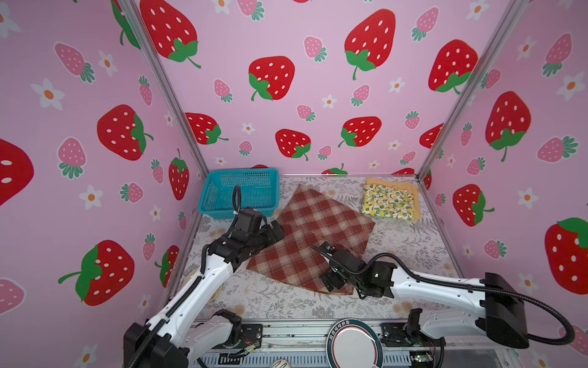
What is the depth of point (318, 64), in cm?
84.7
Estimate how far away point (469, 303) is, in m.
0.440
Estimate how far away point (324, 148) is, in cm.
114.5
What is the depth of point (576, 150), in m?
0.551
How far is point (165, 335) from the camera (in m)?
0.395
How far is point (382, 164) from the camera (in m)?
1.222
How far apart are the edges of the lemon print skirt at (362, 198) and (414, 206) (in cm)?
24.5
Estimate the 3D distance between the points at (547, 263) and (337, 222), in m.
0.671
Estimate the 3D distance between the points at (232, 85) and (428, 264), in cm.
108.1
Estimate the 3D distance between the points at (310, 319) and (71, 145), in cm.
84.4
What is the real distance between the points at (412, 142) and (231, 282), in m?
1.055
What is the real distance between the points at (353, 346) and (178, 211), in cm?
87.8
